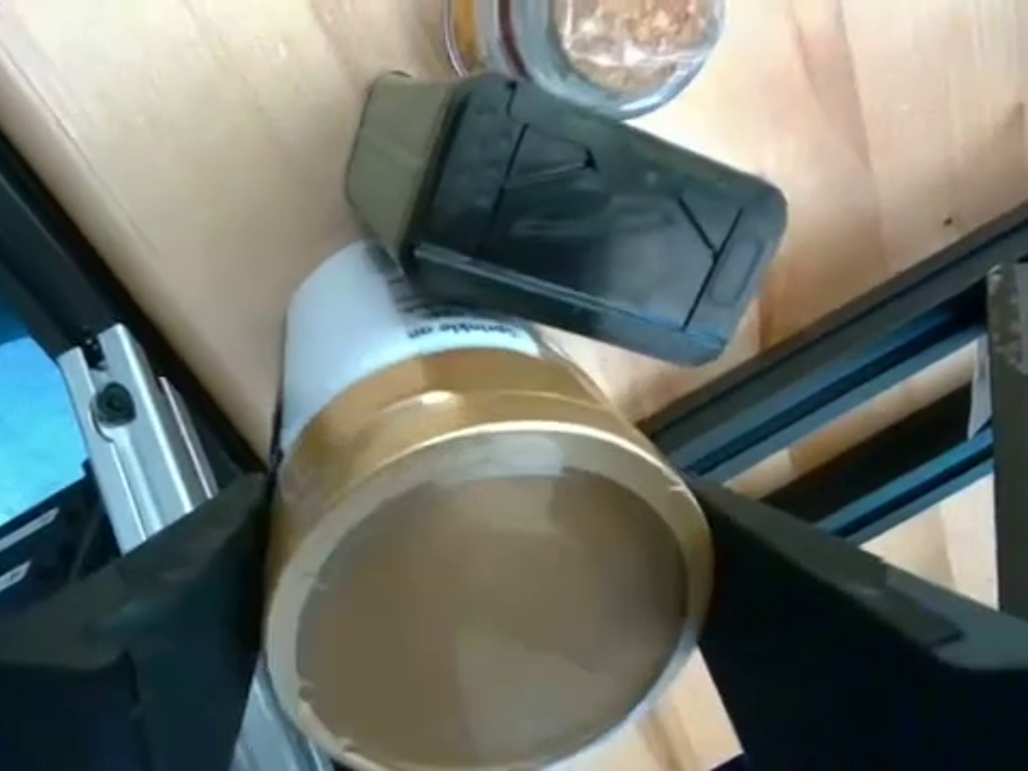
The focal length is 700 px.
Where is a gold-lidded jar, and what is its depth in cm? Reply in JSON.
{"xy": [491, 564], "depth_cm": 8.3}
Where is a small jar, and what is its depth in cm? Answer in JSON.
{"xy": [609, 52], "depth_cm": 11.5}
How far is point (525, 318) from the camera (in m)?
0.107
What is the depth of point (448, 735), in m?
0.091
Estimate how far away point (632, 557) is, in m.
0.087
